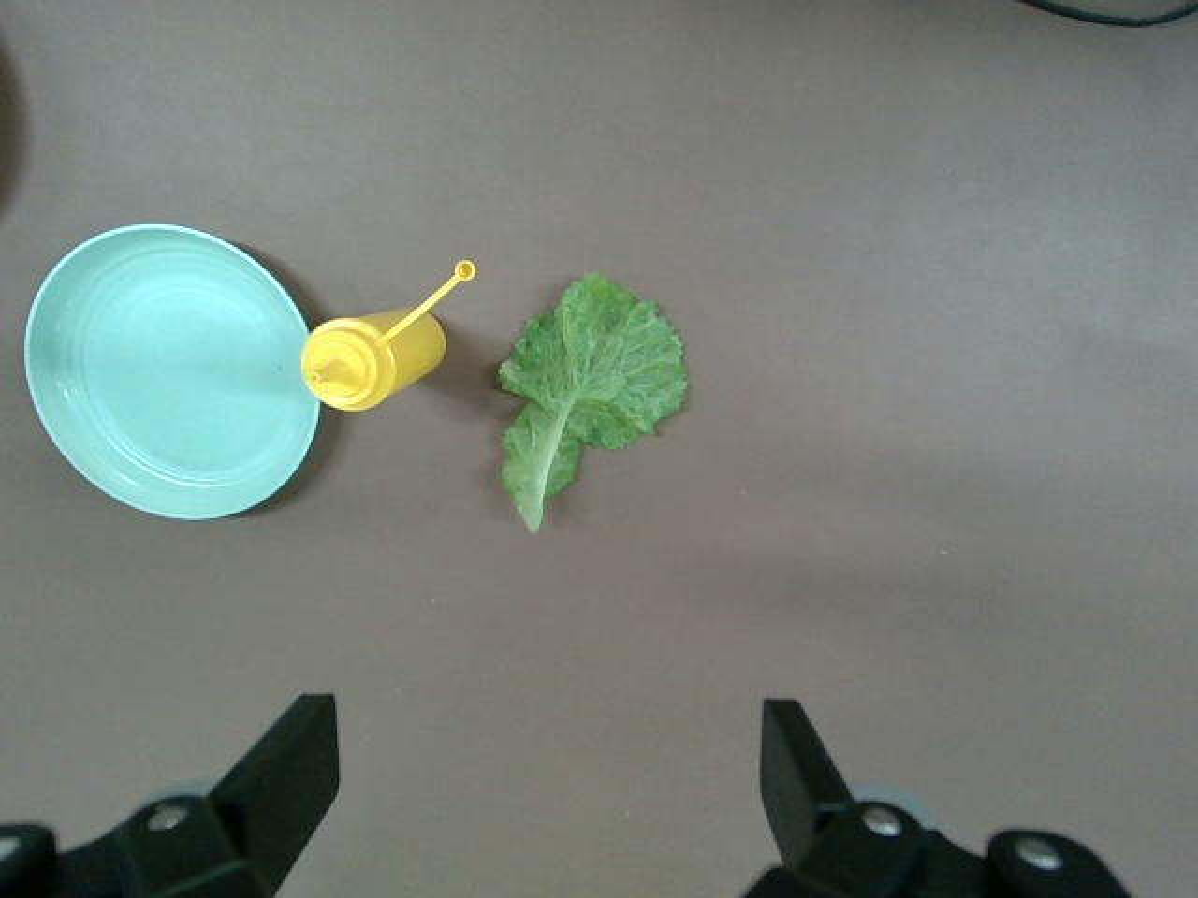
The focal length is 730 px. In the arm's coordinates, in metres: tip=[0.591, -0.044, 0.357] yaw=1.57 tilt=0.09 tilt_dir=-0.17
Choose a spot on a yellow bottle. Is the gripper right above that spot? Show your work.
Yellow bottle: pixel (377, 358)
Spot straight below the gripper: (590, 438)
Gap right in the picture ≈ -0.100 m
Gap up in the picture ≈ 0.067 m
Picture right, in the arm's axes = (cos(yaw), sin(yaw)) = (cos(1.57), sin(1.57)) = (0.001, 1.000)
Picture up, in the arm's axes = (-sin(yaw), cos(yaw)) = (-1.000, 0.001)
Move = gap right × picture right + gap up × picture up = -0.100 × (0.001, 1.000) + 0.067 × (-1.000, 0.001) = (-0.067, -0.100) m
Goal = tip + move = (0.591, -0.044) + (-0.067, -0.100) = (0.524, -0.144) m
Length of the move = √((-0.067)² + (-0.100)²) = 0.120 m
Lined up (within 0.02 m)? 0.120 ≥ 0.02, so no
